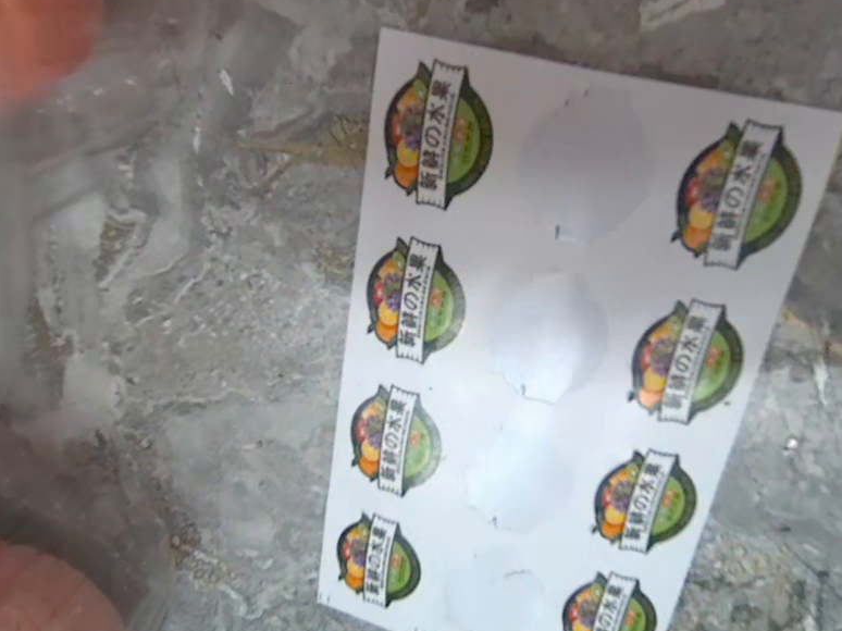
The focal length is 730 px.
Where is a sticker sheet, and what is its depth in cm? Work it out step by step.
Location: (569, 363)
Endpoints: (348, 330), (746, 404)
Apparent size = sqrt((746 - 348)^2 + (404 - 330)^2) = 405 px
True size: about 7.5 cm
Depth = focal length * true size / apparent size = 730 * 7.5 / 405 = 13.5 cm
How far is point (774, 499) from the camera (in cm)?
13.7
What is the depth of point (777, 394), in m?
0.13
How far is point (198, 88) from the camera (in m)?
0.13
